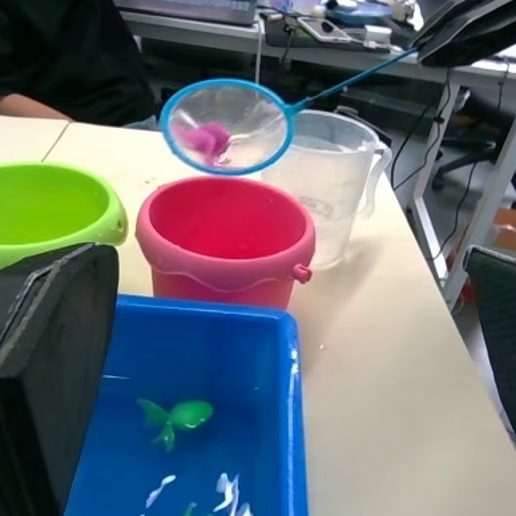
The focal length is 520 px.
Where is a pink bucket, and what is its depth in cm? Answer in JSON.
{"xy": [224, 240], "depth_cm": 37.8}
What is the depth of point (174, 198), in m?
0.345
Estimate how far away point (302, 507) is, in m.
0.193
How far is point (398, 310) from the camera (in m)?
0.427
